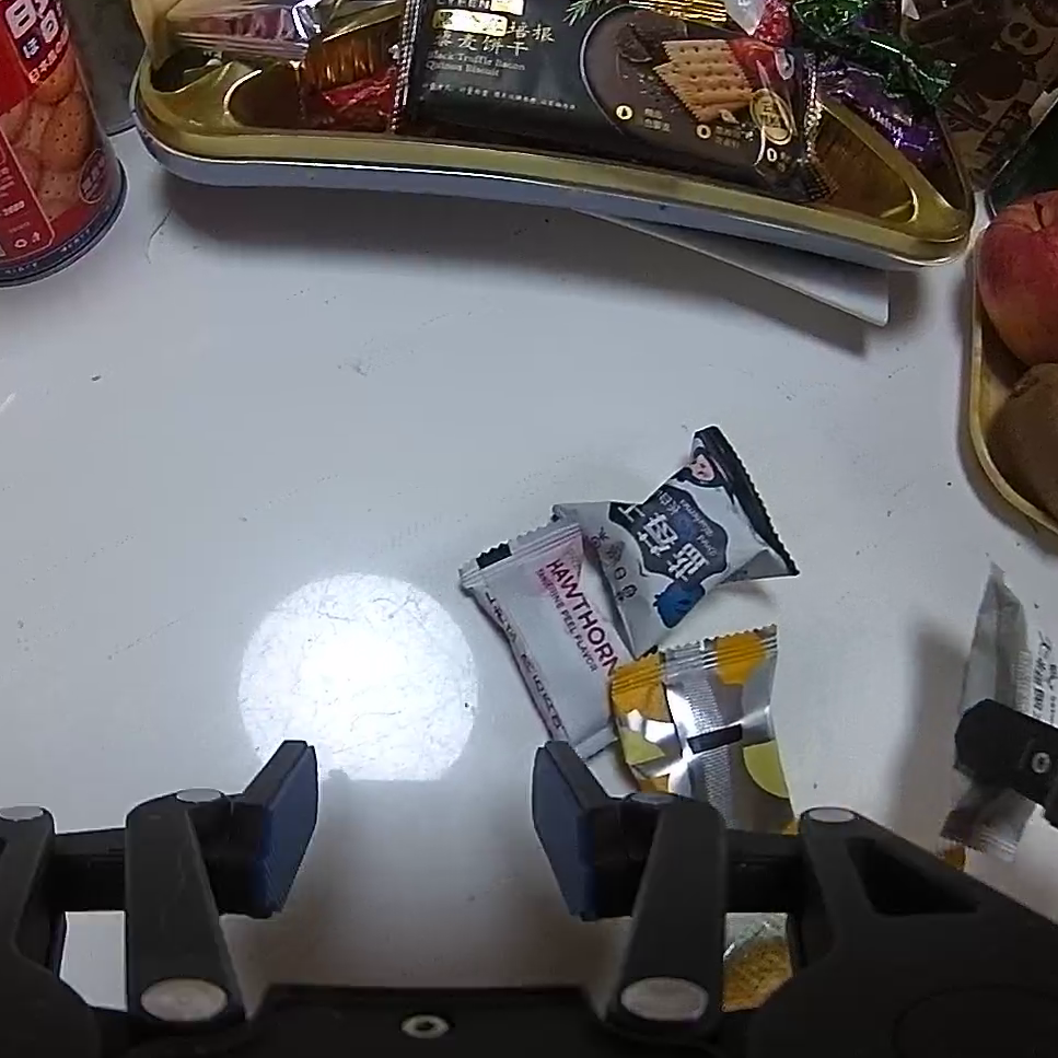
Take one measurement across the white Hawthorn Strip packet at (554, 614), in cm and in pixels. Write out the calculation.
Physical size ≈ 5.5 cm
Edge pixels: (510, 540), (610, 709)
Size in the image = √((610 - 510)² + (709 - 540)²) = 196 px
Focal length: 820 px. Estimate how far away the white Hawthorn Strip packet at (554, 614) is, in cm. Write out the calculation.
Distance = focal length · physical size / size in the image = 820 · 5.5 / 196 = 23.0 cm
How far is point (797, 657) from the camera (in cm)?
23.4
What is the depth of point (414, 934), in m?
0.207
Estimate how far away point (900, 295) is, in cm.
27.9
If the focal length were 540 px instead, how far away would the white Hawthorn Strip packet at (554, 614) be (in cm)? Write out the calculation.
Distance = focal length · physical size / size in the image = 540 · 5.5 / 196 = 15.2 cm
